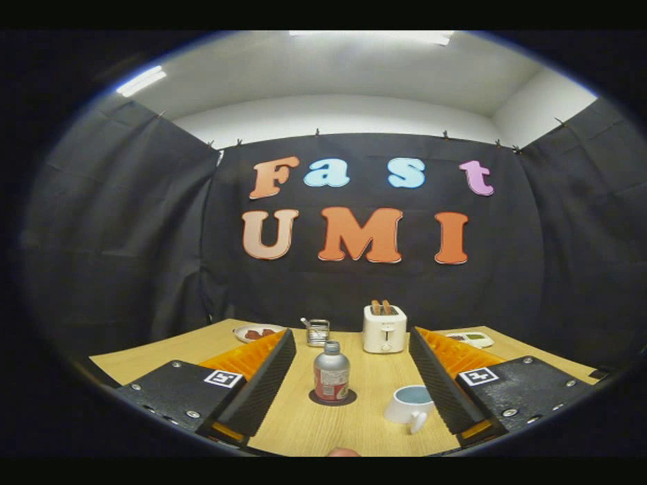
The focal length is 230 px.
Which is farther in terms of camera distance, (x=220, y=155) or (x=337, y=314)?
(x=220, y=155)

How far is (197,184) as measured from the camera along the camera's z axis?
1.20 m

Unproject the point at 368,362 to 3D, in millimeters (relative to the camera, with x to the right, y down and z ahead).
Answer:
(123, 395, 564)

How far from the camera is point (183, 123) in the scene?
1.83 metres

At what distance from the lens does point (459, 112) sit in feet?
4.25

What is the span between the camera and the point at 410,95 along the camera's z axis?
141.7 centimetres

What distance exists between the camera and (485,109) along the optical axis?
127.1 centimetres

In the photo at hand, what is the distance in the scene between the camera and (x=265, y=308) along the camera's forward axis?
1.06 meters

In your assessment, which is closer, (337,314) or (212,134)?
(337,314)

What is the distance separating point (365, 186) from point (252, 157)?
2.420 feet

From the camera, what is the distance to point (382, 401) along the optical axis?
0.35 m

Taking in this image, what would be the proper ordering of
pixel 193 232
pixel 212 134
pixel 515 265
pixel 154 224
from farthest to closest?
pixel 212 134
pixel 193 232
pixel 154 224
pixel 515 265

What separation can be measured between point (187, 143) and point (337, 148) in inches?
36.38

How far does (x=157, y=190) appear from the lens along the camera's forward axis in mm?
932

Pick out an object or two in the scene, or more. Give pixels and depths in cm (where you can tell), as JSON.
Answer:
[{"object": "plate", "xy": [256, 333]}, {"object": "white toaster", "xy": [384, 329], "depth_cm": 58.0}, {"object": "white cup", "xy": [410, 405]}, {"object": "wooden table", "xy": [312, 429]}, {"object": "dark round coaster", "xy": [347, 399], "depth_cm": 37.7}, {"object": "small metal rack", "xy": [316, 331], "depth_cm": 69.9}]

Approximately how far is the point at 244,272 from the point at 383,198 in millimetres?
803

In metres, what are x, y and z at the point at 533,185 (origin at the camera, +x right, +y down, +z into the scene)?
(1.109, -0.385, 0.797)

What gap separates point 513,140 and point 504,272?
1.32 meters
